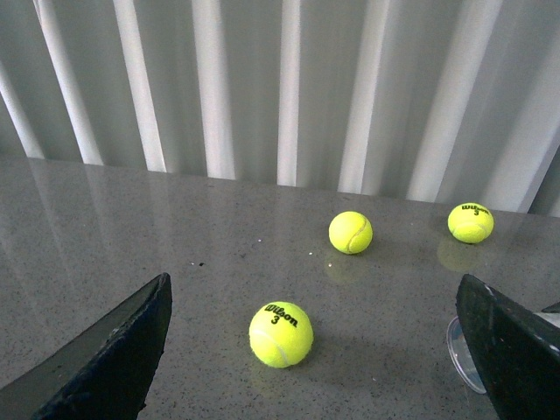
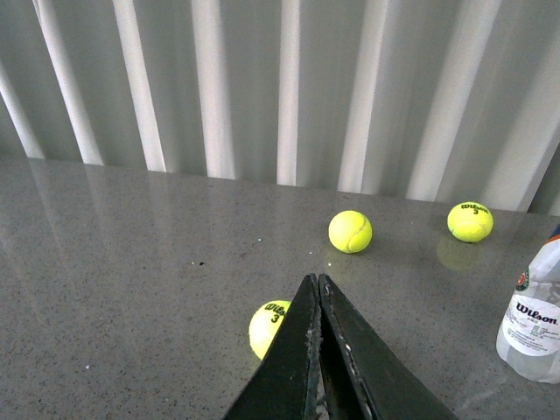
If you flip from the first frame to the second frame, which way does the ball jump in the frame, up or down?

Up

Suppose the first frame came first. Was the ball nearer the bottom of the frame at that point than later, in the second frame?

Yes

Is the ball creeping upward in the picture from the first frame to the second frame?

Yes

